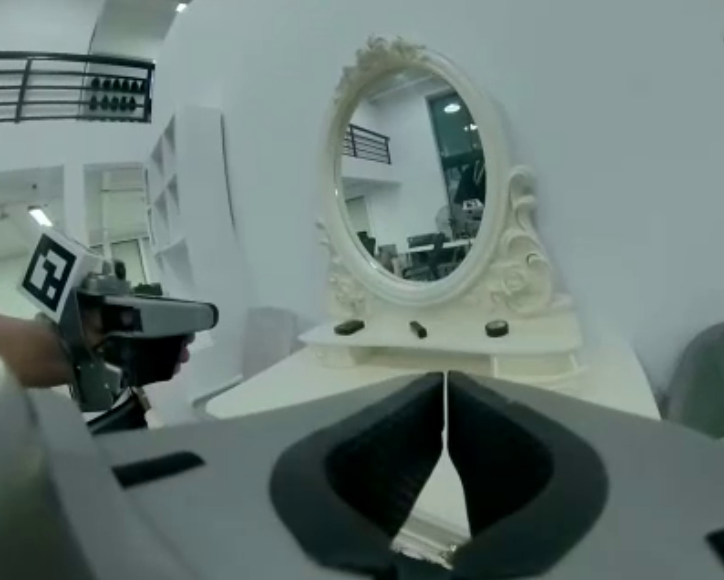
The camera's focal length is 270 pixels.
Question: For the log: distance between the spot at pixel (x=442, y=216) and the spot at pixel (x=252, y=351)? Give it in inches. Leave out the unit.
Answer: 42.0

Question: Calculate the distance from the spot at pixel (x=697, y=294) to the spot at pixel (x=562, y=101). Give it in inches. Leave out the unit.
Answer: 20.0

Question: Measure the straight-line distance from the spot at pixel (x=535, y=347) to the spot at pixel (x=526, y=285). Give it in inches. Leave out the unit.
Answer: 5.7

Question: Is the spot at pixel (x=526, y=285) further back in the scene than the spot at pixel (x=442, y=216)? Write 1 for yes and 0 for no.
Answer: 0

